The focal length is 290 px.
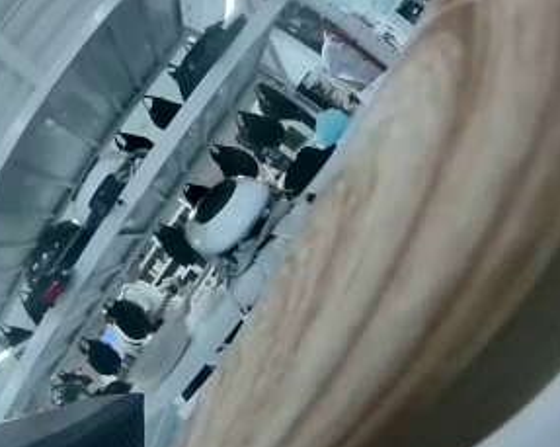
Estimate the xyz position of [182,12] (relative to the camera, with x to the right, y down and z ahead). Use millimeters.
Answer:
(-397, -1006, 1192)

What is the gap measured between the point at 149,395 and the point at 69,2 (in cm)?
253.1

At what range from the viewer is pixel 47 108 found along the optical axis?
73.5 centimetres

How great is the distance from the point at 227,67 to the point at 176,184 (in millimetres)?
658

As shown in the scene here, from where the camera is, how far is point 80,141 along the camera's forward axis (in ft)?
3.541

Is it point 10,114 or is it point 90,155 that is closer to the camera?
point 90,155

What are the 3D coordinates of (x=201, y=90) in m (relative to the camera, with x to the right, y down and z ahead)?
(-0.207, -0.385, 0.793)

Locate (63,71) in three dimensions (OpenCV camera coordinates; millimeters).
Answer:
(-624, -491, 692)

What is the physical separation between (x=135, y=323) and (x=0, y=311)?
2.616 ft

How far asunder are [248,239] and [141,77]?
1019mm

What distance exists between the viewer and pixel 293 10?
1236mm

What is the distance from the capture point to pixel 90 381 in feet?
3.872

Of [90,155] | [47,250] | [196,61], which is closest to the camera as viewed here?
[47,250]

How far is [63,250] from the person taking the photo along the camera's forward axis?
74.4 centimetres

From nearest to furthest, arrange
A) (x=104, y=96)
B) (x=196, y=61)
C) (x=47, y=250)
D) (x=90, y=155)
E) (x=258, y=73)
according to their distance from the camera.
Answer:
(x=47, y=250) → (x=196, y=61) → (x=104, y=96) → (x=90, y=155) → (x=258, y=73)

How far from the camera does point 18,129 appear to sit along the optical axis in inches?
25.62

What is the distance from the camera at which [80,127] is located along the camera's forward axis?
1.018 metres

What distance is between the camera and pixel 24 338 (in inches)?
44.48

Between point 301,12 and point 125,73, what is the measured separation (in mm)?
842

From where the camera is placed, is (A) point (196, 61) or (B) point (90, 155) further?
(B) point (90, 155)

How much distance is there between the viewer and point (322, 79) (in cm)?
94.9

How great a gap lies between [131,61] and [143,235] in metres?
0.783
